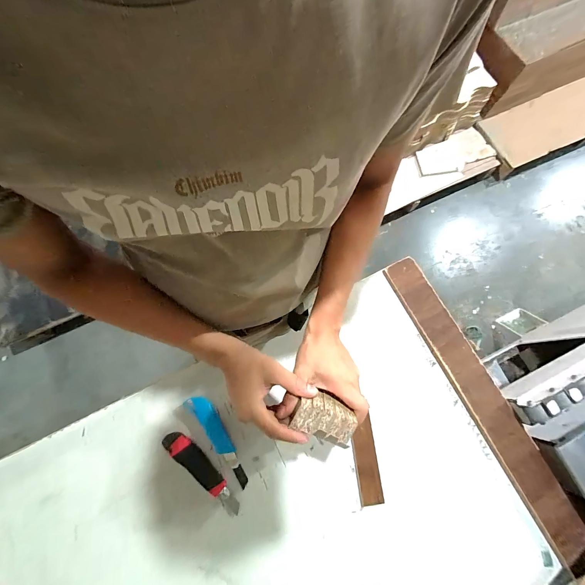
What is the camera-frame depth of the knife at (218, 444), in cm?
52.2
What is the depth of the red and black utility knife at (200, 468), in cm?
51.0
